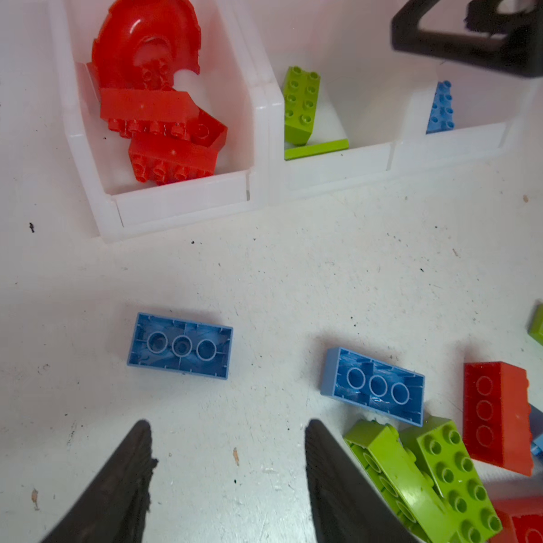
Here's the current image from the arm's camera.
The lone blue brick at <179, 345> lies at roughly 201 mm from the camera.
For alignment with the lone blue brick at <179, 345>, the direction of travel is left.
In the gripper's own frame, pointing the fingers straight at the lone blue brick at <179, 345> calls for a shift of 31 mm left and 46 mm down.
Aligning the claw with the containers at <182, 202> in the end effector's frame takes 29 mm left and 30 mm up.
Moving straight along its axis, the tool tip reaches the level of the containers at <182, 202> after 145 mm.
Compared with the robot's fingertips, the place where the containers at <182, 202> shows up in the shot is higher.
